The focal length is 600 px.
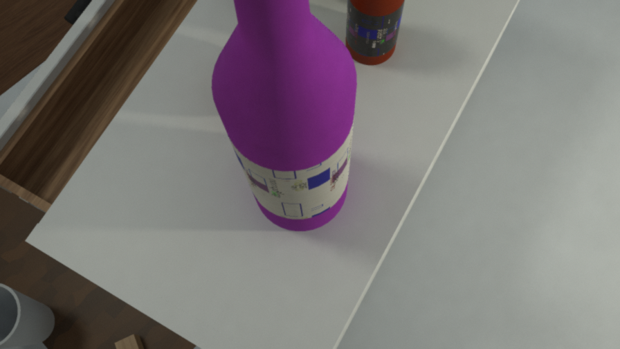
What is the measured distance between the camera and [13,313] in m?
0.720

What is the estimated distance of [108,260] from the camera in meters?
0.476

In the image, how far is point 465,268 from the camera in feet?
2.416

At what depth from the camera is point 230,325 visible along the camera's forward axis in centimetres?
45.7

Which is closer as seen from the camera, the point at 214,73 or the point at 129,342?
the point at 214,73

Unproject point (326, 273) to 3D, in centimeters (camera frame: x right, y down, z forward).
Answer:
(1.3, 7.7, 46.7)

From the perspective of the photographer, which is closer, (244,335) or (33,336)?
(244,335)

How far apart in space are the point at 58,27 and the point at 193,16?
130.4 cm

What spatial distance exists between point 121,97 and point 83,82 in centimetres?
3.9

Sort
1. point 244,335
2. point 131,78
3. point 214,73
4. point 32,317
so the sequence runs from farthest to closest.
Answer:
1. point 32,317
2. point 131,78
3. point 244,335
4. point 214,73

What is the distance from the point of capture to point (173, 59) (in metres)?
0.531

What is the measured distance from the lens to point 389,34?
18.93 inches

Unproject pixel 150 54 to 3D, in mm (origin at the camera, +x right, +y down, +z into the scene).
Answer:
(-166, -125, 627)

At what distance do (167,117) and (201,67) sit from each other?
54mm

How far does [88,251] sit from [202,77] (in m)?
0.174

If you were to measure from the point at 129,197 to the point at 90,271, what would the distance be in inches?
2.56

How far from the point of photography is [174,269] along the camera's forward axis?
1.549 ft

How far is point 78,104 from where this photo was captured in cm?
60.1

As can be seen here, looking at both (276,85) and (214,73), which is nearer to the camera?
(276,85)

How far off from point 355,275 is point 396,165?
97mm

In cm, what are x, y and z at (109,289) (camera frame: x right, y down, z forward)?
(-15.6, 9.0, 46.8)

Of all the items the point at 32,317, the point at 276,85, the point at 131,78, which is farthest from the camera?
the point at 32,317

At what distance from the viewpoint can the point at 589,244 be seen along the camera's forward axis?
741mm
